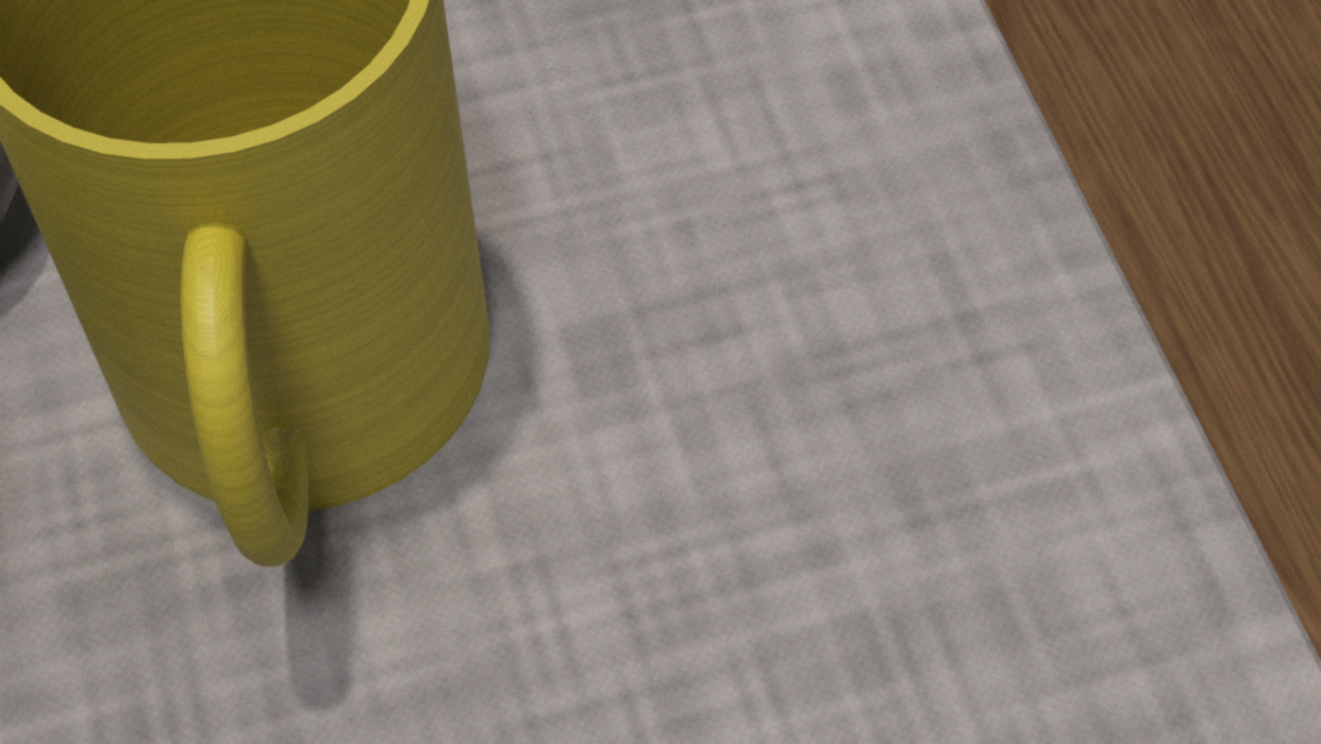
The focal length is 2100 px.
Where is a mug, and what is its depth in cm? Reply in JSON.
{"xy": [266, 212], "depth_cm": 33.9}
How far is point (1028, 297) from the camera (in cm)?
44.7
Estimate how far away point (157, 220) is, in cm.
33.8
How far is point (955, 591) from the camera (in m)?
0.410
